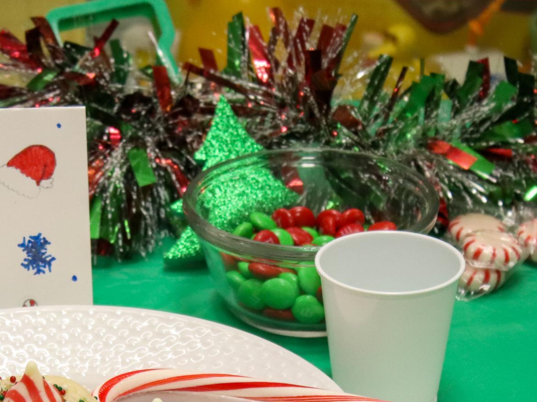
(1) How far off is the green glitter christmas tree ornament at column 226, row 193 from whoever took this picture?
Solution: 70.9 cm.
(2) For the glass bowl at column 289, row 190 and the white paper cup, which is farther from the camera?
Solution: The glass bowl.
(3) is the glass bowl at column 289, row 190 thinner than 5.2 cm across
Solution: No.
